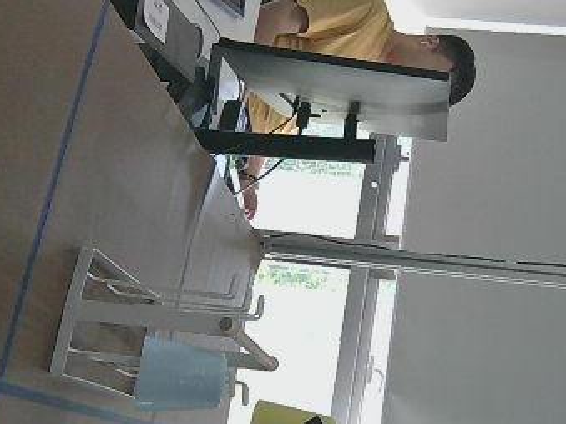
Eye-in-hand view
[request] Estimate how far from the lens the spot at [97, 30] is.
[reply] Around 2.6 feet
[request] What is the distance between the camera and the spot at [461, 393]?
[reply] Around 8.3 feet
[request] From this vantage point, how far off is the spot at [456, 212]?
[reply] Around 8.9 feet
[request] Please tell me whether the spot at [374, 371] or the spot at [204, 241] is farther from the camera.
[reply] The spot at [374, 371]
